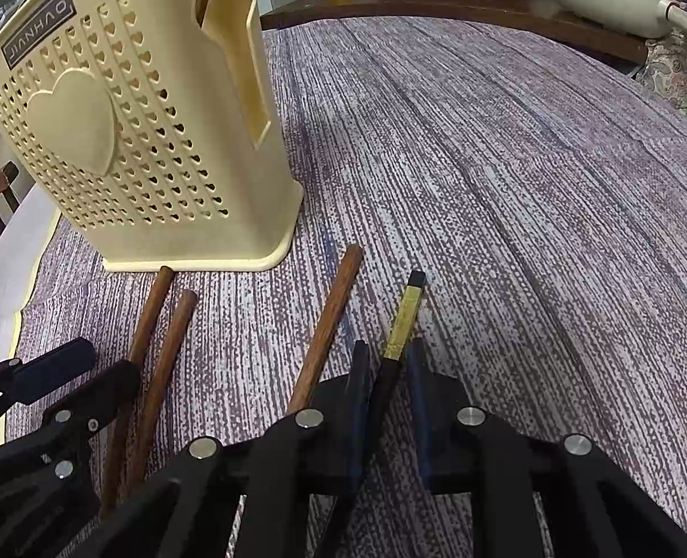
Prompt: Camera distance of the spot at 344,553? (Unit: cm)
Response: I'd estimate 9.1 cm.

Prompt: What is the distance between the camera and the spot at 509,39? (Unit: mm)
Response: About 314 mm from the camera.

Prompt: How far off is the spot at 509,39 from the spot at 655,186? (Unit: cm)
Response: I get 28.4 cm.

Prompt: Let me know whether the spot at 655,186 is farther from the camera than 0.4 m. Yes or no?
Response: No.

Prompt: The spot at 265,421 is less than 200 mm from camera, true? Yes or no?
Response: Yes.

